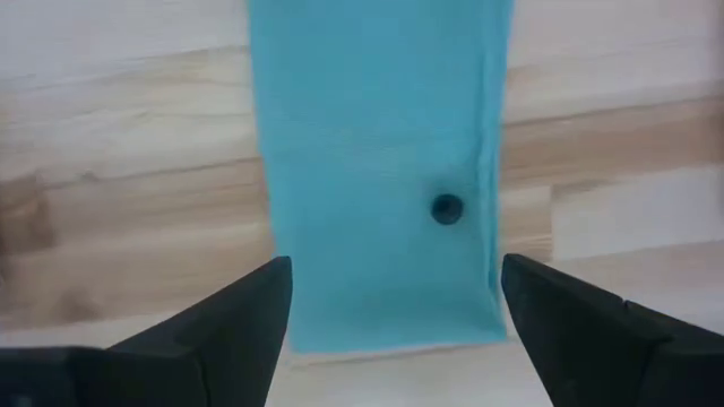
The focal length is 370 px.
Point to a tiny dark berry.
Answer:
[446,208]

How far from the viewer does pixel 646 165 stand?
194 millimetres

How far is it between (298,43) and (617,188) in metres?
0.181

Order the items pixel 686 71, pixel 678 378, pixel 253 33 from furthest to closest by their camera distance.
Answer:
pixel 686 71
pixel 253 33
pixel 678 378

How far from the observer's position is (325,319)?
0.192 m

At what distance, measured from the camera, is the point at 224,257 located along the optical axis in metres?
0.197

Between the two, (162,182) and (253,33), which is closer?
(253,33)

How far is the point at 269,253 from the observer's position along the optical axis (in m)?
0.197

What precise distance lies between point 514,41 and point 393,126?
2.88 inches

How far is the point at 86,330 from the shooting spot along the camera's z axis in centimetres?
20.3

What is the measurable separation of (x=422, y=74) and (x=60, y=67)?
172mm

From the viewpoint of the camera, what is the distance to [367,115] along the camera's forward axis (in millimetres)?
174

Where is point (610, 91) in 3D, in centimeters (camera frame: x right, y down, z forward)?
(12.6, -5.9, 18.5)

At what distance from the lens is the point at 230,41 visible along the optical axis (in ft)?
0.568

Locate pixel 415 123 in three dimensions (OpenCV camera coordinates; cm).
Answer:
(2.5, -3.9, 17.5)

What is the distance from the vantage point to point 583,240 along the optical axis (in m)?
0.202

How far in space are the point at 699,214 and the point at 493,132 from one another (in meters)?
0.132

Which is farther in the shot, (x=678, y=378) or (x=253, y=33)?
(x=253, y=33)
